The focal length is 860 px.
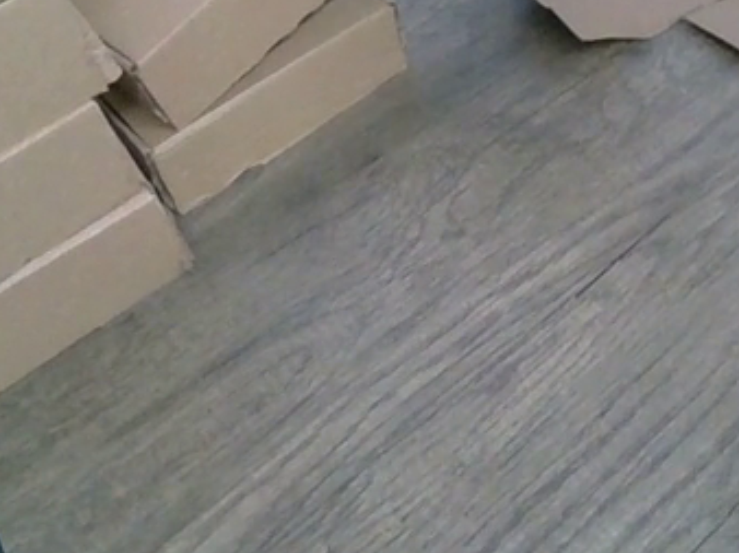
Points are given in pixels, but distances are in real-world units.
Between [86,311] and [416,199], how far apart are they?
0.19 m

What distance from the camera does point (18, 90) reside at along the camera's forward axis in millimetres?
372

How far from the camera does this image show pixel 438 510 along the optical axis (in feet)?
1.26

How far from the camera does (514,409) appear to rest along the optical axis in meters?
0.41

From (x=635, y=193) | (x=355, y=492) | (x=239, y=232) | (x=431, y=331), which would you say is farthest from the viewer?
(x=239, y=232)

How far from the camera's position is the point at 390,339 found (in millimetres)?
443

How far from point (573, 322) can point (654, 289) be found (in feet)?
0.15

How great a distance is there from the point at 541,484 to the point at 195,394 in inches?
7.05

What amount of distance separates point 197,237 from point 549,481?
25.0 centimetres

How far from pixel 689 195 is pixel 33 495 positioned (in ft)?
1.23

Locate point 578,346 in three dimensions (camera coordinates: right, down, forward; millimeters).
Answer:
(103, 35, 421)

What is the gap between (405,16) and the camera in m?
0.60

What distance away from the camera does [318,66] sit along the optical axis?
1.704 feet

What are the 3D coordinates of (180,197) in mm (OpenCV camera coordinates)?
(-112, -47, 512)

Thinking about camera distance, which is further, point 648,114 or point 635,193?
point 648,114

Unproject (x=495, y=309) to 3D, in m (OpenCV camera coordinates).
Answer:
(0.065, 0.017, 0.442)

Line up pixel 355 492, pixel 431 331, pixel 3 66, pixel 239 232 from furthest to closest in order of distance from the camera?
pixel 239 232 → pixel 431 331 → pixel 355 492 → pixel 3 66

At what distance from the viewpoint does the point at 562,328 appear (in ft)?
1.41

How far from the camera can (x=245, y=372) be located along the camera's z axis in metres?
0.45

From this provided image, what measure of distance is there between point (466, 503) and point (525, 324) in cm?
9.9

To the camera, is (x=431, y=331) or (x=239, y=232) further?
(x=239, y=232)

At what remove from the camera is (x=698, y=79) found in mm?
518

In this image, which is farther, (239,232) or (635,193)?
(239,232)
